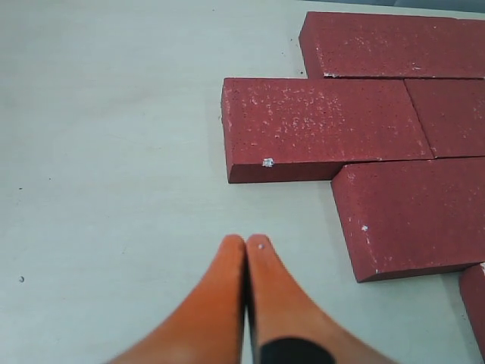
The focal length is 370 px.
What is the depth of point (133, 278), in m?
0.374
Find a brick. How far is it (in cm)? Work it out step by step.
Location: (411, 215)
Edge pixels: (407, 161), (414, 275)
Size in pixels = sqrt((414 - 407)**2 + (275 - 161)**2) = 114 px
True size ~ 12.4 cm
Depth = focal length * true size / size in pixels = 370 * 12.4 / 114 = 40.2 cm
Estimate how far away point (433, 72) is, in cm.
50.0
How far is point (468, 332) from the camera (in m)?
0.396
